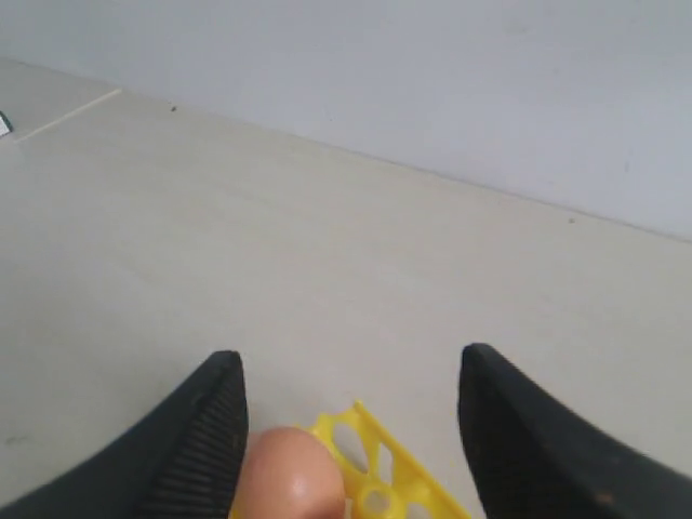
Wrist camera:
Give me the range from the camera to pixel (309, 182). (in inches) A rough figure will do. 19 in.
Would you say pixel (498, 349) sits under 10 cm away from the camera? No.
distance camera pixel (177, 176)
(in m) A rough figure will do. 0.51 m.
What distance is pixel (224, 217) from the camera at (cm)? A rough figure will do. 45 cm.
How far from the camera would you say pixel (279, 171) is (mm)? 495 mm.
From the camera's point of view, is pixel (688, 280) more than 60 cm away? No.
